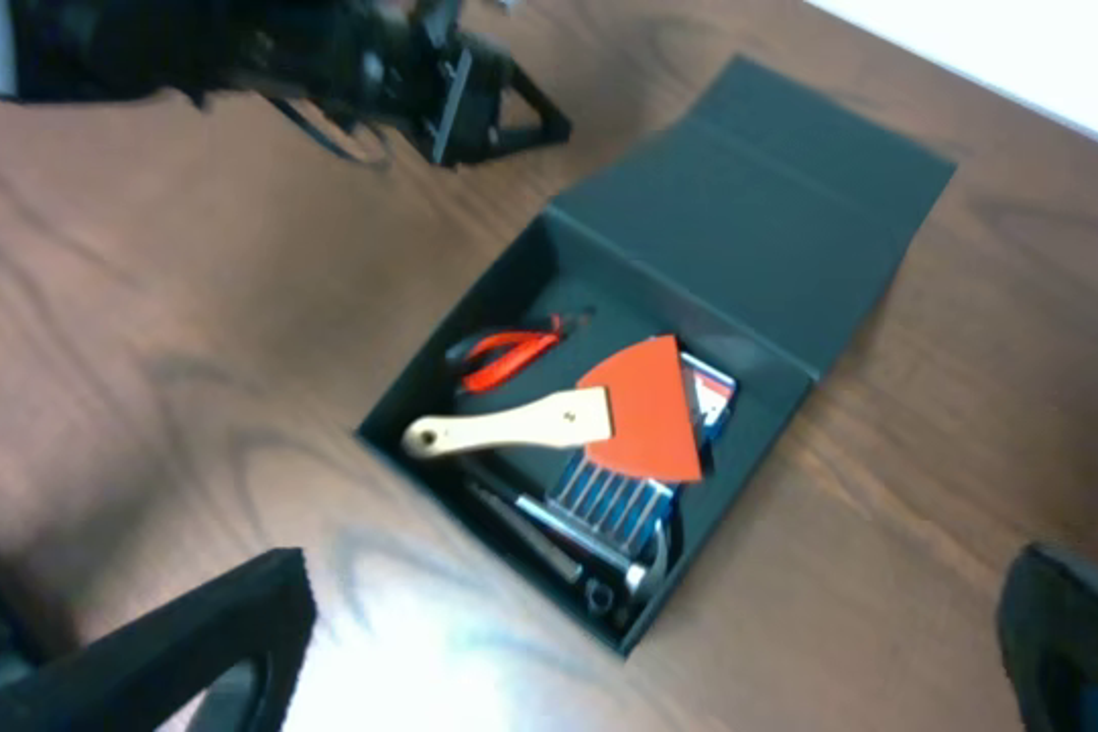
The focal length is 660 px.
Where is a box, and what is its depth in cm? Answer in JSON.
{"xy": [726, 245], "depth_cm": 42.8}
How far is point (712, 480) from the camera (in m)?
0.426
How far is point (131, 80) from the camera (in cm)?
24.9
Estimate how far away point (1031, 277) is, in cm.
46.3
